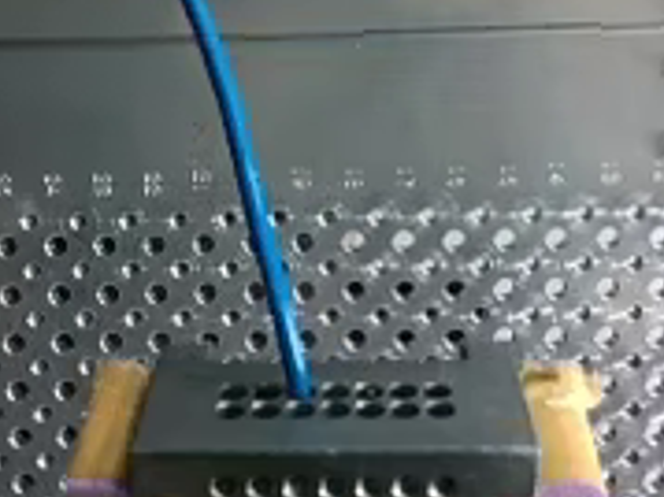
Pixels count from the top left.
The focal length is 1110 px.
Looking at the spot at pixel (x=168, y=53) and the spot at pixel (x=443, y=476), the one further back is the spot at pixel (x=168, y=53).
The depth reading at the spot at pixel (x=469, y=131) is 43.1 cm.
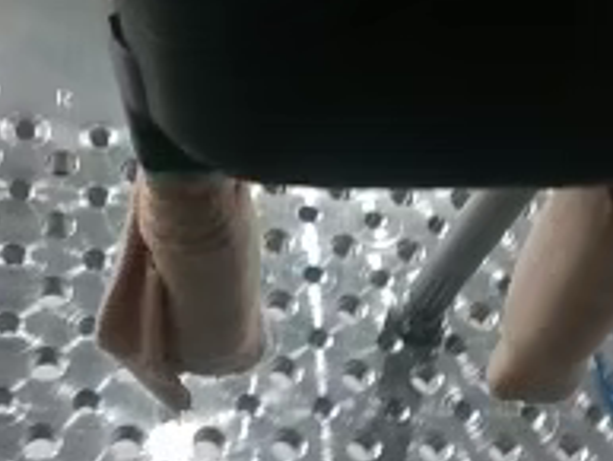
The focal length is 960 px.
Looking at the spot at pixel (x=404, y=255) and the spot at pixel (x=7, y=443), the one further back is the spot at pixel (x=404, y=255).
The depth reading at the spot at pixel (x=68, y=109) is 28.1 cm.
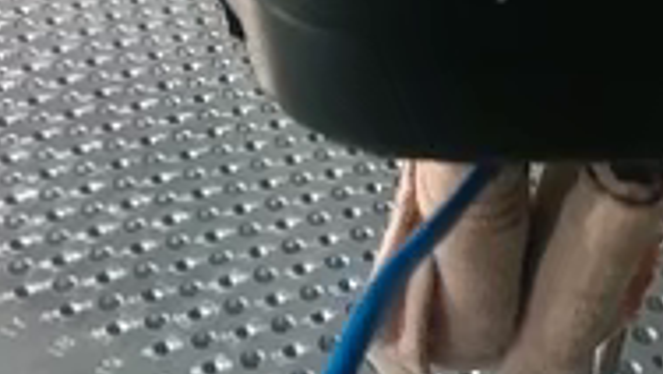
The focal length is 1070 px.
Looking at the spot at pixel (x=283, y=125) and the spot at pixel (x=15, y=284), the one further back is the spot at pixel (x=283, y=125).
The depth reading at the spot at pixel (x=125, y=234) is 43.1 cm.
